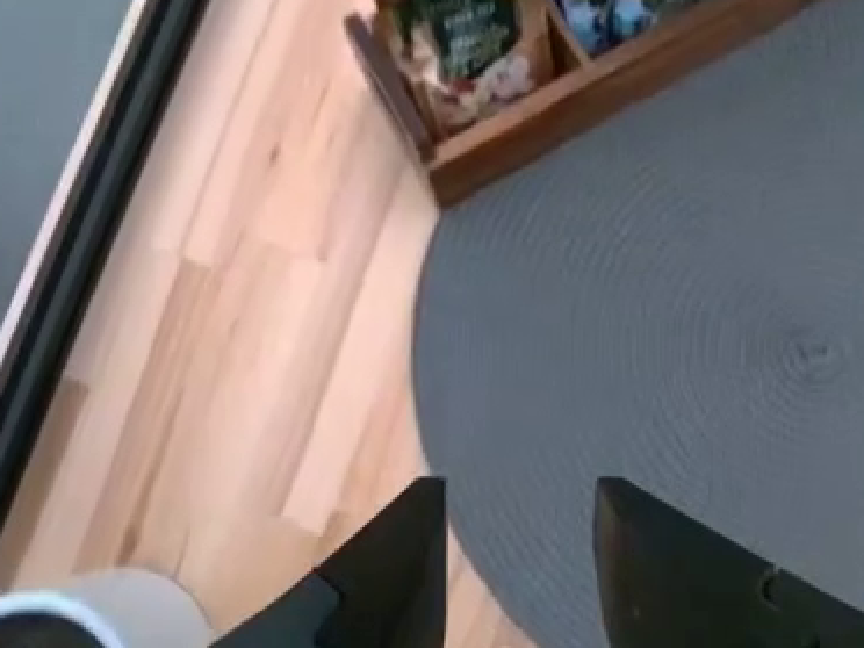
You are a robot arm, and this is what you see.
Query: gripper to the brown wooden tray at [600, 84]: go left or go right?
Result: I'd say right.
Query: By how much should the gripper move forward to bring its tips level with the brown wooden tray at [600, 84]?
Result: About 0.254 meters along the axis.
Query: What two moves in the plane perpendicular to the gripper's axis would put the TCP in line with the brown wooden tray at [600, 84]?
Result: Move the gripper 0.052 meters to the right and 0.067 meters up.
